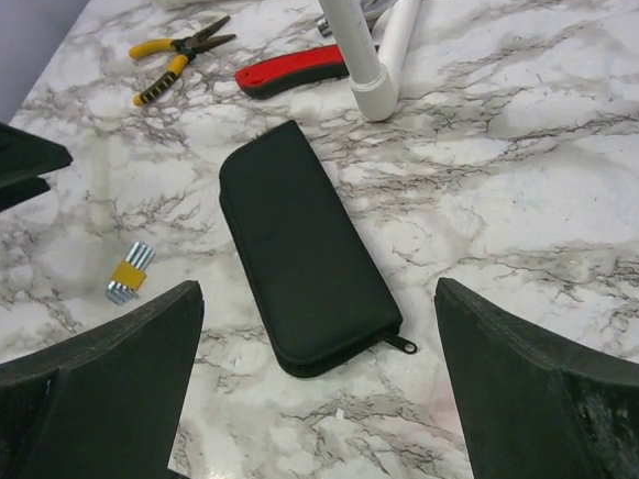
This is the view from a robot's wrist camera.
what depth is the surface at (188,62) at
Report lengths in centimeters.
54.1 cm
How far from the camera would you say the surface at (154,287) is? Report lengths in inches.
16.0 in
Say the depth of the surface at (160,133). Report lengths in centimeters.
50.4 cm
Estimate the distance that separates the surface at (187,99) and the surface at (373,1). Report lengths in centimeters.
23.7 cm
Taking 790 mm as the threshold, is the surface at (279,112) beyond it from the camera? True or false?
false
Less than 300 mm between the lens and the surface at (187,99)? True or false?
false
